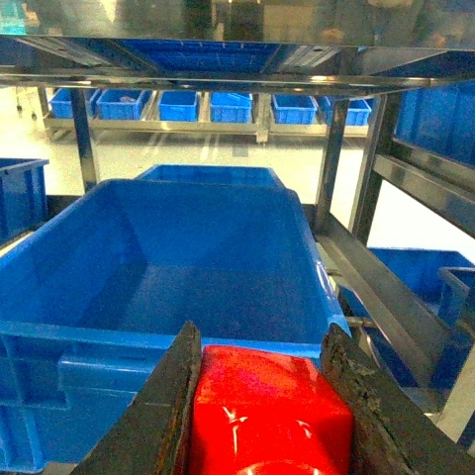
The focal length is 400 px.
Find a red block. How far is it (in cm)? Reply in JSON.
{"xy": [268, 410], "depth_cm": 7.3}
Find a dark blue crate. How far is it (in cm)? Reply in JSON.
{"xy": [147, 266], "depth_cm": 73.9}
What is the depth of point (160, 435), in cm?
6.3
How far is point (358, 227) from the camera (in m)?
1.110
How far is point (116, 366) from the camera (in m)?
0.287
